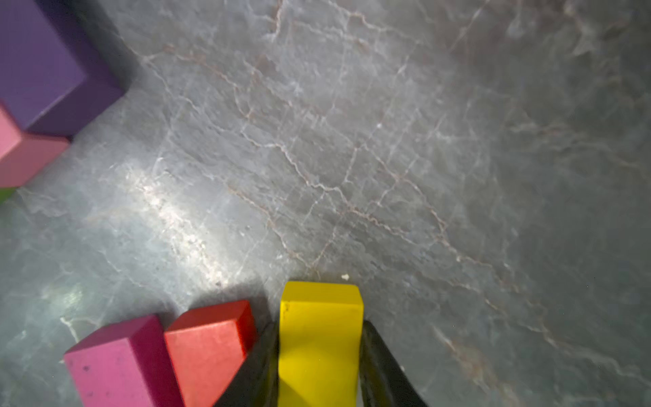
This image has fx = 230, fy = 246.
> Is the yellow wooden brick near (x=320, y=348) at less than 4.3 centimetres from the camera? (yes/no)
No.
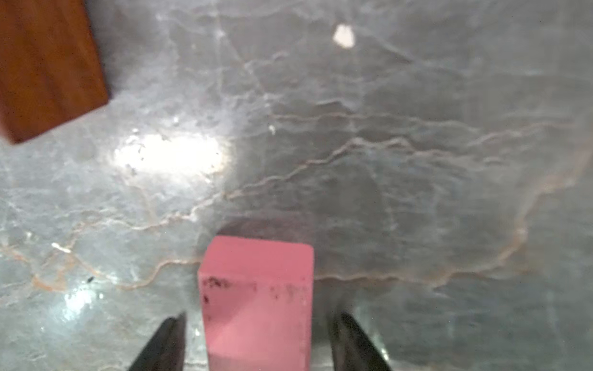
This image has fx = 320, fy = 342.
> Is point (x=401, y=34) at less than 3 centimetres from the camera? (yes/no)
No.
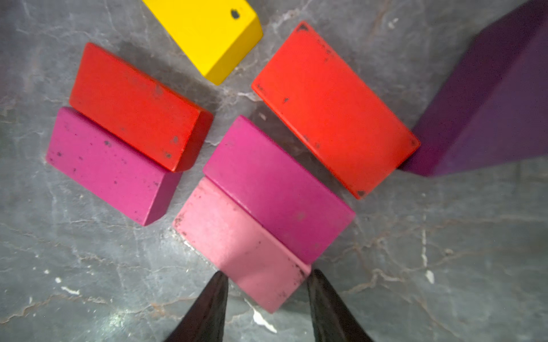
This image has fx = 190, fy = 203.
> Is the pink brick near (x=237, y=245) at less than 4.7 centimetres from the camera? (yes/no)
No.
